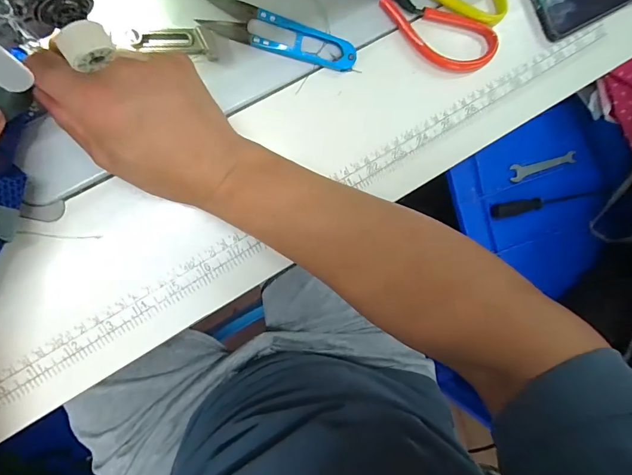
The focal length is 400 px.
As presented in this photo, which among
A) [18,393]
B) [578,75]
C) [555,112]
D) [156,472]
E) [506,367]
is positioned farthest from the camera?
[555,112]

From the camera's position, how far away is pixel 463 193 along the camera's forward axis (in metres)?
0.628

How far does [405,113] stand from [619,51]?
9.02 inches

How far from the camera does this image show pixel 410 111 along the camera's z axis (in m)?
0.328

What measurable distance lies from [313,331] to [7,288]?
0.302 m

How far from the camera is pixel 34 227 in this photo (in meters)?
0.269

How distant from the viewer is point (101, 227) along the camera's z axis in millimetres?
280

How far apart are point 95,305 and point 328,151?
20.5 cm

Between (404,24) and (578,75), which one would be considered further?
(578,75)

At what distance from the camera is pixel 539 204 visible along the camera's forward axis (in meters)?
0.680

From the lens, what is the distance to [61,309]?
0.274m

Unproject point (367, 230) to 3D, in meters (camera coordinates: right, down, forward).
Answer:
(0.033, -0.005, 0.253)

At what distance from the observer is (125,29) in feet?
0.885

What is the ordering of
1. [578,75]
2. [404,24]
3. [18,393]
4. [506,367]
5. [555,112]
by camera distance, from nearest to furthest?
1. [506,367]
2. [18,393]
3. [404,24]
4. [578,75]
5. [555,112]

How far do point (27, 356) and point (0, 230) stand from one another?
0.093 meters

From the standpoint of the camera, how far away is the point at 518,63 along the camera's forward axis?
34.9 cm

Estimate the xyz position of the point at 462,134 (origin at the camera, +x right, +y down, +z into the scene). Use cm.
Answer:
(12.5, -8.8, 33.7)

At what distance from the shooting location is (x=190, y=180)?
0.241 meters

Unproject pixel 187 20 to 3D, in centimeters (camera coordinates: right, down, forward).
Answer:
(-9.3, -15.8, 28.6)

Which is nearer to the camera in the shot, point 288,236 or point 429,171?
point 288,236

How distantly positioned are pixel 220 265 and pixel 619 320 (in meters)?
0.695

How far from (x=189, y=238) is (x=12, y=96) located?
0.446 feet
